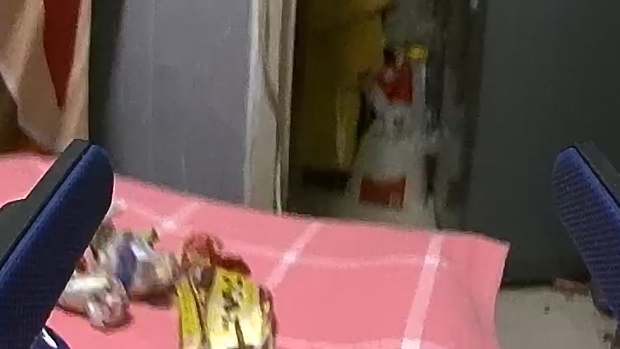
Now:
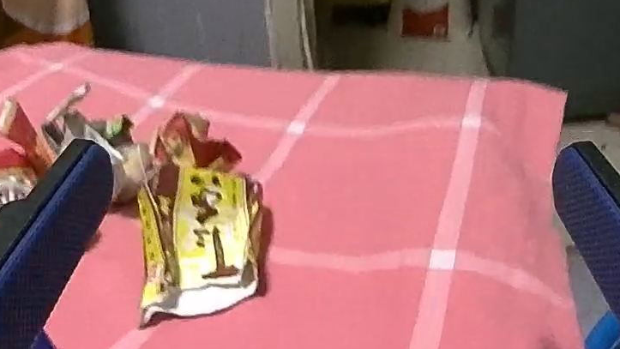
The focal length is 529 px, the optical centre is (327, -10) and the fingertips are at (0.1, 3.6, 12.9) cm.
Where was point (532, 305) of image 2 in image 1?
out of view
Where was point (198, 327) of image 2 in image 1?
out of view
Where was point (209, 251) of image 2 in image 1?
[232, 333]
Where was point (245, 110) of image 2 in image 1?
[247, 239]
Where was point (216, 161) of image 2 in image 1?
[231, 272]
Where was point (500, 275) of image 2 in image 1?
out of view
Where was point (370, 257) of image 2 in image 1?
[355, 344]
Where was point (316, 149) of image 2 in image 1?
[307, 273]
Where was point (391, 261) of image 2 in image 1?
[371, 347]
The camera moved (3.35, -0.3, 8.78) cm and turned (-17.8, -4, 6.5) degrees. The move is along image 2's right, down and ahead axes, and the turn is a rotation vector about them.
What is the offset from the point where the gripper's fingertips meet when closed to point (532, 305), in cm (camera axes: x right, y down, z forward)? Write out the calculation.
In image 1: out of view, so can't triangulate
Estimated depth ≈ 16.1 cm
Right of the camera ≈ 7.7 cm
Down from the camera ≈ 11.8 cm
Offset = (right, down, depth) - fingertips = (7.7, 11.8, 16.1) - (0.1, 3.6, 12.9) = (7.6, 8.2, 3.2) cm
Is that point where the fingertips would close? no
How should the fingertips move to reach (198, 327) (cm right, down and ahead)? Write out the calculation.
In image 1: out of view, so can't triangulate
Estimated depth ≈ 16.9 cm
Right of the camera ≈ -5.0 cm
Down from the camera ≈ 13.0 cm
Offset = (right, down, depth) - fingertips = (-5.0, 13.0, 16.9) - (0.1, 3.6, 12.9) = (-5.1, 9.4, 4.0) cm
Is that point where the fingertips would close? no
